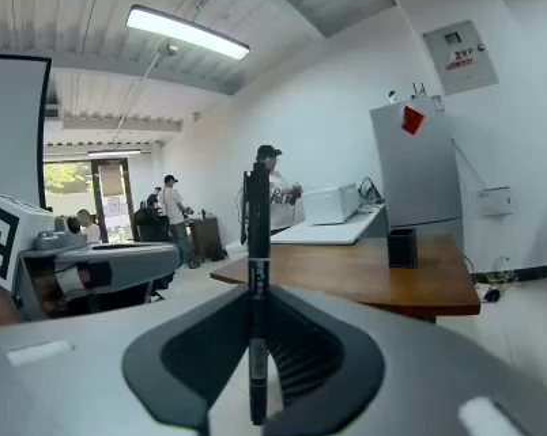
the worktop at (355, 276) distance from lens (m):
0.724
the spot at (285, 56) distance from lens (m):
2.158
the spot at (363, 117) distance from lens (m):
1.839
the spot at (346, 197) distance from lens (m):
1.456
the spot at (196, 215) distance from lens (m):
4.052
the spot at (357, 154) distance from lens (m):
1.989
